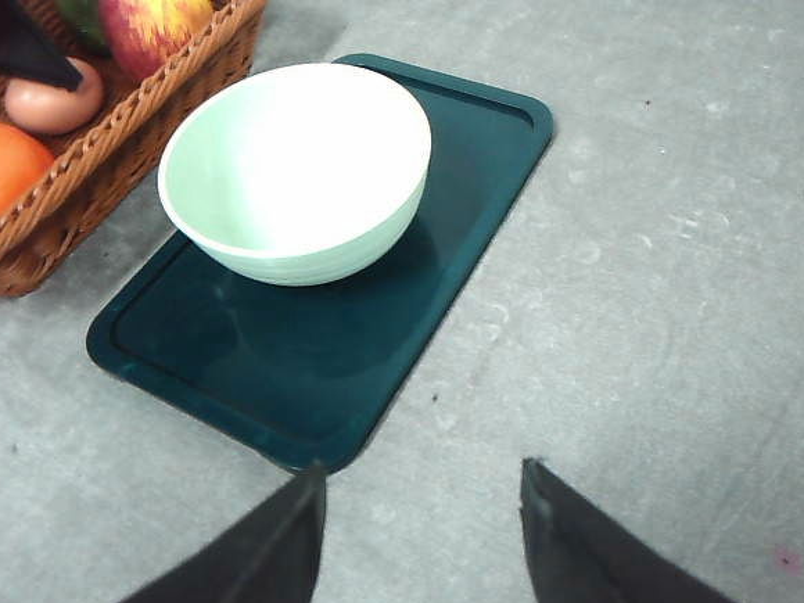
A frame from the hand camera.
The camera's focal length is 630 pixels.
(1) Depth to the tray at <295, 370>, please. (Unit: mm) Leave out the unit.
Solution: 310
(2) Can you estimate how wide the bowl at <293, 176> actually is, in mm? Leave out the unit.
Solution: 123
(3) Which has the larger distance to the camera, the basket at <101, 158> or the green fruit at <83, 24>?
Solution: green fruit
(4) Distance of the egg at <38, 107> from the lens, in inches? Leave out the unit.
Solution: 14.5
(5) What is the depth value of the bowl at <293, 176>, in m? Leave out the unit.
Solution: 0.351
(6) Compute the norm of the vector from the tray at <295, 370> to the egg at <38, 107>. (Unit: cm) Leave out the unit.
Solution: 22.8
